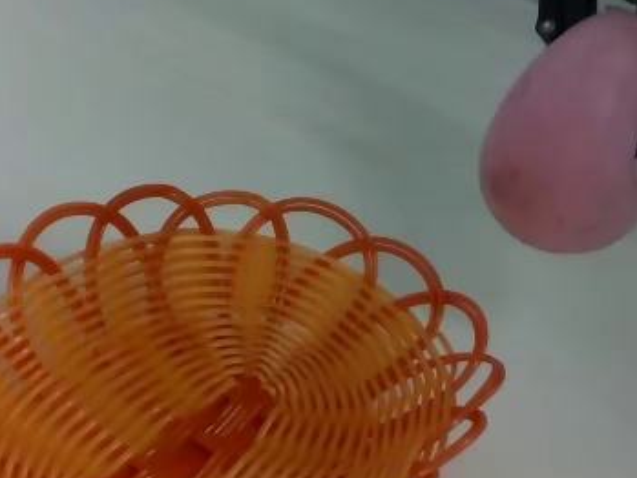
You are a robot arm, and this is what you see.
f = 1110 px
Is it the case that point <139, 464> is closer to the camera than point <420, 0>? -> Yes
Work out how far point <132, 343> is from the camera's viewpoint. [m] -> 0.293
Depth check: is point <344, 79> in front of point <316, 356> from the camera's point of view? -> No
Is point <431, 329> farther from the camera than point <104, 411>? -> Yes
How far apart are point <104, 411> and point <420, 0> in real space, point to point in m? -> 0.482
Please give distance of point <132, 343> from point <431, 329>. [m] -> 0.085
